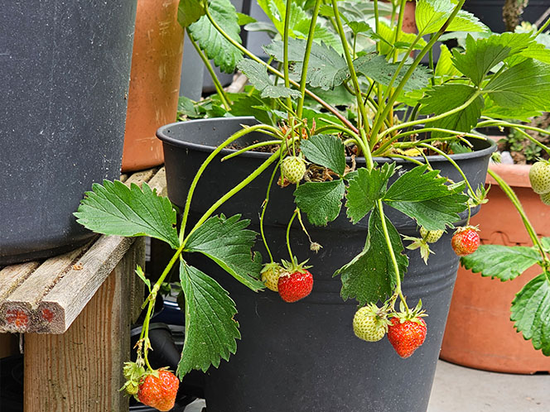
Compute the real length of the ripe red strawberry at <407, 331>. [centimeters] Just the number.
4.4
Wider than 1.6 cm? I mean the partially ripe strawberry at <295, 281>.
yes
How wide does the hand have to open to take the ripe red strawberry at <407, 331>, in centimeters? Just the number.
2.8
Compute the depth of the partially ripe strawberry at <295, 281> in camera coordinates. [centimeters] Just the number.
96.4
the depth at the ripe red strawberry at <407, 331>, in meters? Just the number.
0.906
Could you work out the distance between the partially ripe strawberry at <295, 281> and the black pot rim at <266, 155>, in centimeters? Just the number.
10.9
